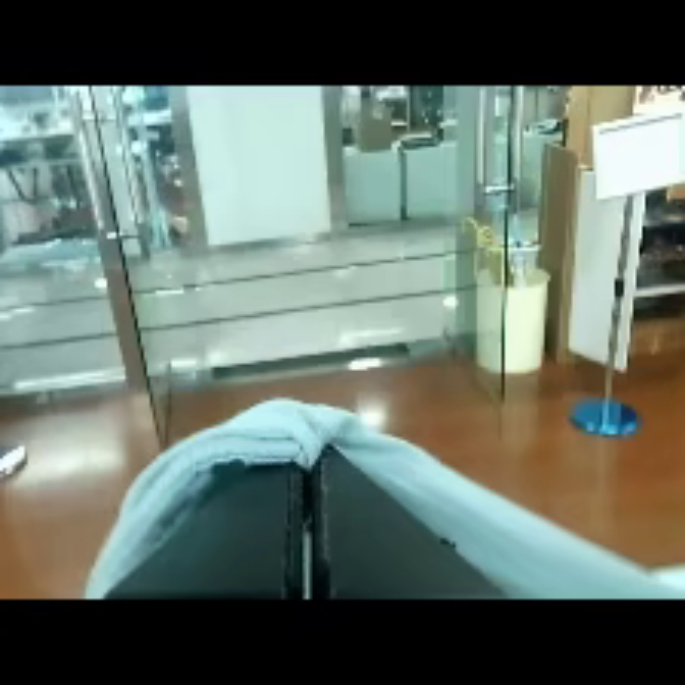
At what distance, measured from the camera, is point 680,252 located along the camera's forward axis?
1.761 meters
